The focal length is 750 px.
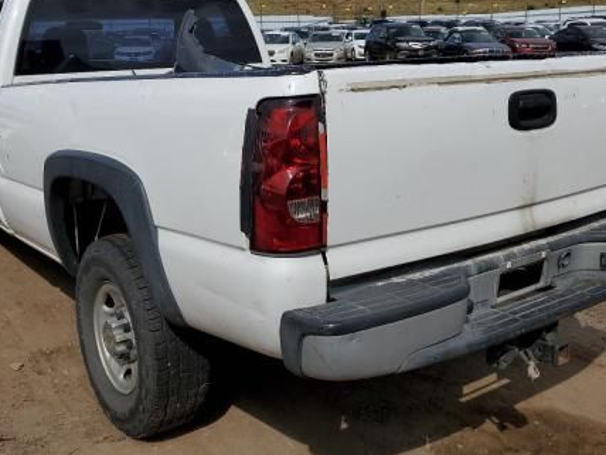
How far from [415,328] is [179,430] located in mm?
1471

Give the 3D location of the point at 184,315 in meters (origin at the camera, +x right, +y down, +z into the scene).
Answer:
(-0.43, 0.32, 2.74)

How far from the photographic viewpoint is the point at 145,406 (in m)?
3.11

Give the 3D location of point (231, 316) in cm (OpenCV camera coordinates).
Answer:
(-24, 30, 251)

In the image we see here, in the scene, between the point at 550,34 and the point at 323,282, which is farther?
the point at 550,34

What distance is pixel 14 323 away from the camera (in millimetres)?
4651

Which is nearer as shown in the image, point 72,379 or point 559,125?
point 559,125

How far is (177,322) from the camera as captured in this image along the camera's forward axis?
9.22 feet

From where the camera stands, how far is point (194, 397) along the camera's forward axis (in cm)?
315

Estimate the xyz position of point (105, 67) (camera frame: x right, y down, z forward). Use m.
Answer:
(-1.22, -0.99, 4.58)

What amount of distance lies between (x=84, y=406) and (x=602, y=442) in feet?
7.72

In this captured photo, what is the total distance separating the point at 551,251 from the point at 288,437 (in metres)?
1.39

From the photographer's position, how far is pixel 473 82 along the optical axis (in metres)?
2.68

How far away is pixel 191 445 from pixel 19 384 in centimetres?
112

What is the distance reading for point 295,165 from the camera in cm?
233

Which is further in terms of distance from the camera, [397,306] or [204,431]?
[204,431]

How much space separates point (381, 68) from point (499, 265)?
872 millimetres

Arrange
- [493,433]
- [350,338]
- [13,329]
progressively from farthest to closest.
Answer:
1. [13,329]
2. [493,433]
3. [350,338]

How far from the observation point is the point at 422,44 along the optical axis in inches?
1075

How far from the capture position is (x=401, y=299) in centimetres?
242

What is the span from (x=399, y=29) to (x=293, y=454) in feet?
87.6

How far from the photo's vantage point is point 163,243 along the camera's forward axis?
2763 mm

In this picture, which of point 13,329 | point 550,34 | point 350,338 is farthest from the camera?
point 550,34
